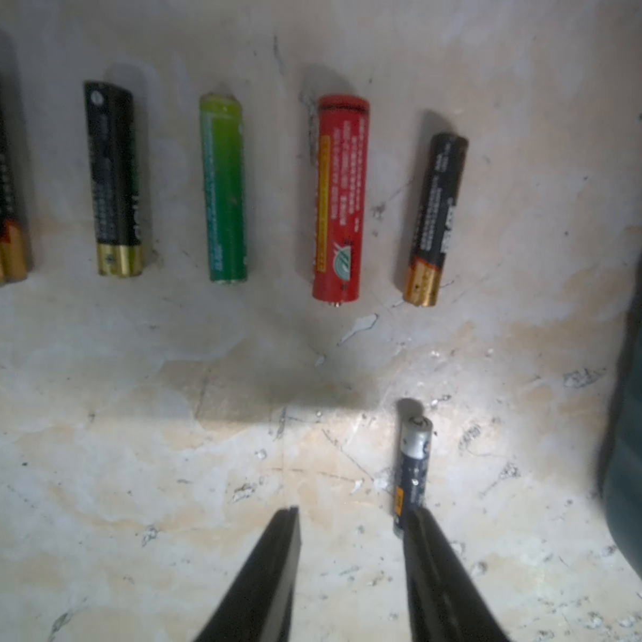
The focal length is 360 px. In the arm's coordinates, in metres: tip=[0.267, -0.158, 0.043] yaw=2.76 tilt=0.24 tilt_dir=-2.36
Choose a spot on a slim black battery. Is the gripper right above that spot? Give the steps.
Slim black battery: pixel (414, 440)
Spot straight below the gripper: (353, 454)
Offset right in the image ≈ 0.020 m
Offset up in the image ≈ 0.009 m
Image right, in the arm's axes = (cos(yaw), sin(yaw)) = (cos(2.76), sin(2.76)) = (-0.928, 0.372)
Image up, in the arm's axes = (-sin(yaw), cos(yaw)) = (-0.372, -0.928)
Move = offset right × image right + offset up × image up = 0.020 × (-0.928, 0.372) + 0.009 × (-0.372, -0.928) = (-0.022, -0.001) m
Target = tip + move = (0.267, -0.158) + (-0.022, -0.001) = (0.245, -0.159) m
Length of the move = √((-0.022)² + (-0.001)²) = 0.022 m
Lined up (within 0.02 m)? 0.022 ≥ 0.02, so no
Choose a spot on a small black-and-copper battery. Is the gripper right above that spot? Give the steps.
Small black-and-copper battery: pixel (440, 195)
Spot straight below the gripper: (353, 454)
Offset right in the image ≈ 0.023 m
Offset up in the image ≈ 0.079 m
Image right, in the arm's axes = (cos(yaw), sin(yaw)) = (cos(2.76), sin(2.76)) = (-0.928, 0.372)
Image up, in the arm's axes = (-sin(yaw), cos(yaw)) = (-0.372, -0.928)
Move = offset right × image right + offset up × image up = 0.023 × (-0.928, 0.372) + 0.079 × (-0.372, -0.928) = (-0.051, -0.065) m
Target = tip + move = (0.267, -0.158) + (-0.051, -0.065) = (0.216, -0.223) m
Length of the move = √((-0.051)² + (-0.065)²) = 0.083 m
Lined up (within 0.02 m)? 0.083 ≥ 0.02, so no
